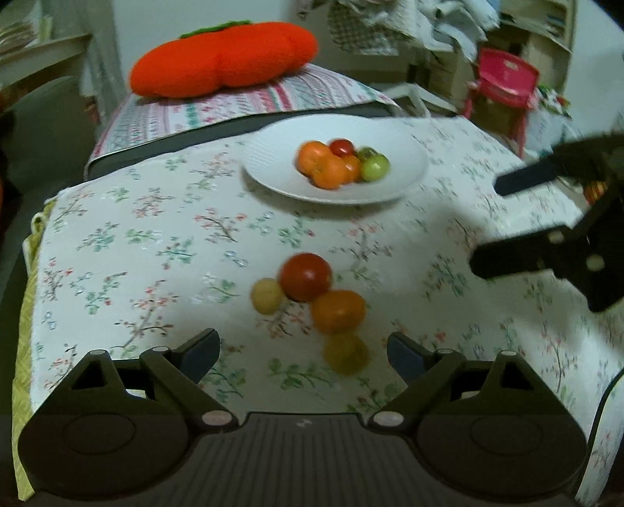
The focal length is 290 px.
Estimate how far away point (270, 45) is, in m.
0.36
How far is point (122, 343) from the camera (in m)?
0.20
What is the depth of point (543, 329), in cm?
19.2
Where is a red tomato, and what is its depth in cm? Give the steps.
Location: (305, 276)
Edge pixels: (282, 290), (327, 262)
Size in the image = √((327 − 282)² + (290 − 262)²) = 53 px
True size ≈ 3.9 cm
Depth = focal length × true size / size in the image = 290 × 3.9 / 53 = 21.3 cm
